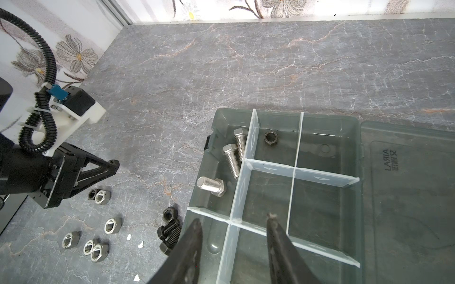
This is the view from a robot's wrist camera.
**How far forward until the jaws are level with the silver nut seen at (70, 241) (cm)? Tell me briefly.**
12.3 centimetres more.

**Checking: how far is the black nut seen at (169, 213) from my camera right now (cm)? Tell me briefly.**
Roughly 27.4 centimetres.

**The grey organizer box seen at (299, 181) within 7.8 centimetres of the fingers' ends?**
No

**How deep is the lid seen at (410, 155) relative to the fingertips, in the gripper's pointing direction (cm)? Tell me briefly.**
11.1 centimetres along the approach axis.

